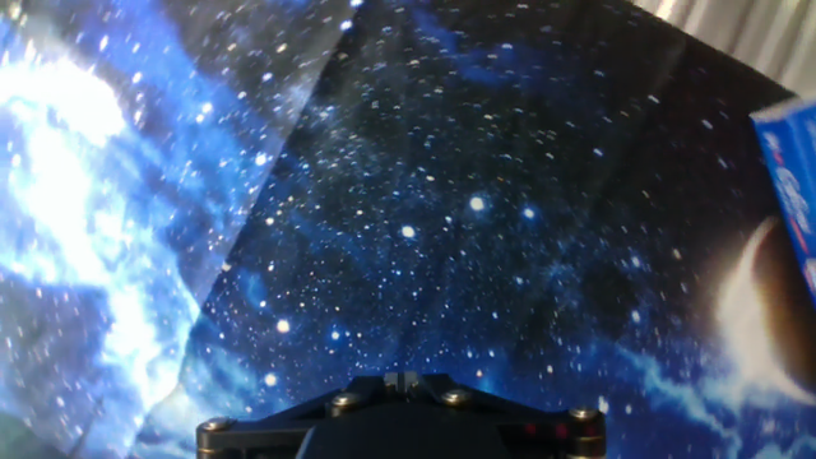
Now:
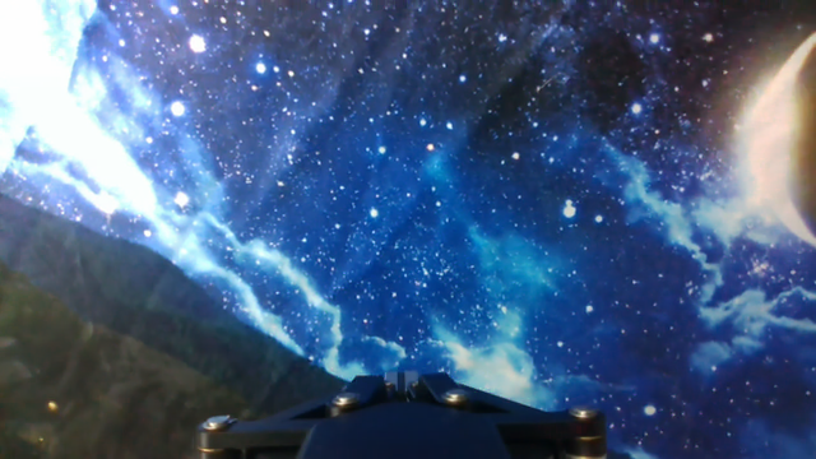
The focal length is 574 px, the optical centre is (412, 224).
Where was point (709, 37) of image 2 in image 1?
[676, 252]
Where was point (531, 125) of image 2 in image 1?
[555, 343]
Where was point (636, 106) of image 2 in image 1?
[635, 313]
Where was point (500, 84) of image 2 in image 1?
[523, 316]
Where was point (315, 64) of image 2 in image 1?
[374, 326]
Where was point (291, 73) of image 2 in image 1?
[356, 336]
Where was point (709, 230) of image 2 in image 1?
[719, 402]
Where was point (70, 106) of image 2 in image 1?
[176, 395]
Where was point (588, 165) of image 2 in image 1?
[608, 366]
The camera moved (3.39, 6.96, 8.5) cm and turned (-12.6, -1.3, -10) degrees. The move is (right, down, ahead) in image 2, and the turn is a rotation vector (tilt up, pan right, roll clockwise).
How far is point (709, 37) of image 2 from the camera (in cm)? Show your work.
In image 1: (676, 252)
Lens distortion: small
Without the rotation = (676, 252) rotated by (12.6, 1.3, 10) degrees = (695, 173)
Disparity in y = 173 - 37 = 136 px
Pixels from centre = 173 - 224 = -51 px
Depth = (focal length · move down - pixels from centre · move ahead) / disparity = (574 · 6.96 - (-51) · 8.5) / 136 = (3995.04 - (-433.5)) / 136 = 4428.54 / 136 = 32.6 cm
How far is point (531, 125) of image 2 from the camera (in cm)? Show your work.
In image 1: (555, 343)
Lens distortion: small
Without the rotation = (555, 343) rotated by (12.6, 1.3, 10) degrees = (554, 240)
Disparity in y = 240 - 125 = 115 px
Pixels from centre = 240 - 224 = 16 px
Depth = (focal length · move down - pixels from centre · move ahead) / disparity = (574 · 6.96 - 16 · 8.5) / 115 = (3995.04 - 136) / 115 = 3859.04 / 115 = 33.6 cm
